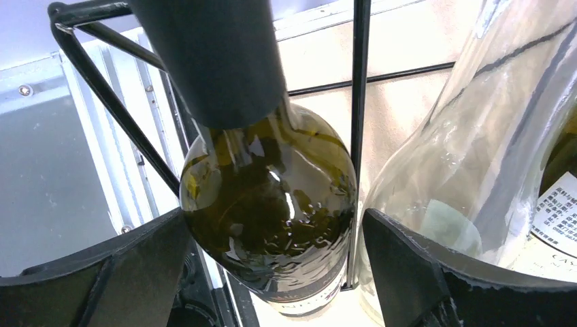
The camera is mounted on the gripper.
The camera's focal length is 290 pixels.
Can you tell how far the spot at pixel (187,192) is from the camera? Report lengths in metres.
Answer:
0.107
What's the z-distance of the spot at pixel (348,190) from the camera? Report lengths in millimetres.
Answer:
110
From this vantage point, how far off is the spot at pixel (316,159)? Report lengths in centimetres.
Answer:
10.0
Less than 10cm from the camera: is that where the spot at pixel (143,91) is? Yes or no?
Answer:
no
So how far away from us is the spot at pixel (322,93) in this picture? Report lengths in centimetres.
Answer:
28.2
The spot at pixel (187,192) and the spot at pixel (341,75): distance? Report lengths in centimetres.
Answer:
21.5
